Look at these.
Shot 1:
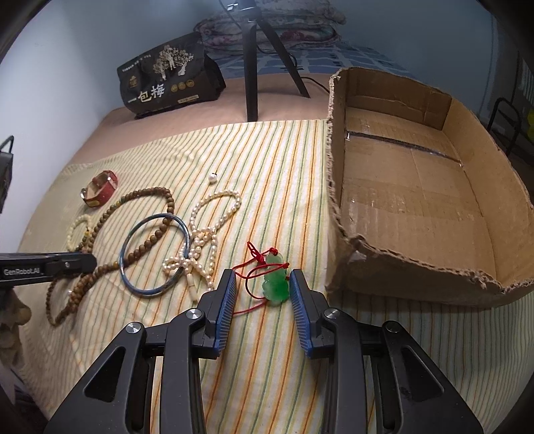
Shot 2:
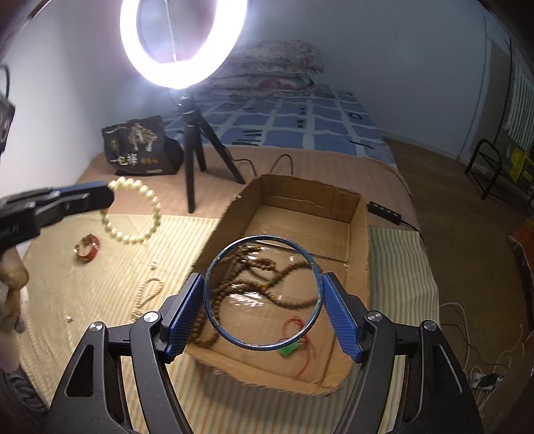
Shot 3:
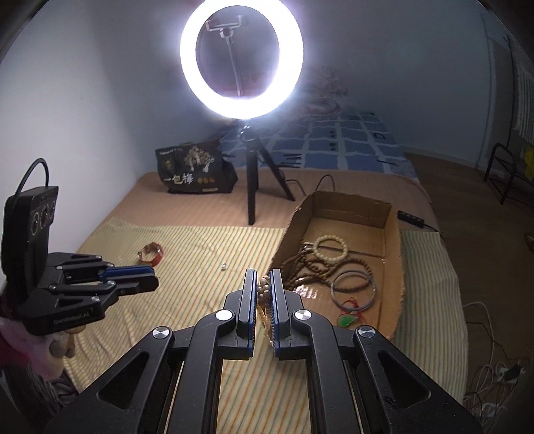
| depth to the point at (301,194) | 50 centimeters |
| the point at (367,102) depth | 118 centimeters |
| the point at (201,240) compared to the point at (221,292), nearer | the point at (221,292) |
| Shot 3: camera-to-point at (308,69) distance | 83 centimeters |
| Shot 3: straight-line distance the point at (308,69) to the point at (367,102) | 64 centimeters |
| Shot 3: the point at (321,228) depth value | 38 centimeters |
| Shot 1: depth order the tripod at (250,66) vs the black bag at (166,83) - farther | the black bag |
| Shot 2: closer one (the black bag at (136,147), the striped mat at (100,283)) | the striped mat |
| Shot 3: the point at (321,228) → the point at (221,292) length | 22 centimeters |
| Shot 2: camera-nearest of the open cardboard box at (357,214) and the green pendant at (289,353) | the green pendant |
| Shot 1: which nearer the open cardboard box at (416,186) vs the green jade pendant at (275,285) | the green jade pendant |
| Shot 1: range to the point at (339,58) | 54 centimeters |
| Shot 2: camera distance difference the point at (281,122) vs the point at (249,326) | 45 centimeters |
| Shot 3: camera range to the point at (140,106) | 64 centimeters |
